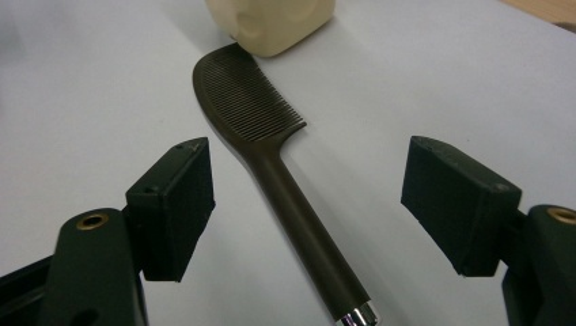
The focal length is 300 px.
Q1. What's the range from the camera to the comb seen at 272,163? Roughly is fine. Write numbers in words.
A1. Seventeen centimetres.

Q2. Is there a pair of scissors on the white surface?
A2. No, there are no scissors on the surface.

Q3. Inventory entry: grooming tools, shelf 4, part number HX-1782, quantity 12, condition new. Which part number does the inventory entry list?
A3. The part number listed is HX-1782.

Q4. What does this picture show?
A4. A dark comb with a long handle lies on a white surface between two black gripper fingers, with part of a cream-coloured object behind it.

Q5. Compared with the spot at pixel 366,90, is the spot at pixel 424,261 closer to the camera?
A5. Yep.

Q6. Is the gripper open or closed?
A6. Open

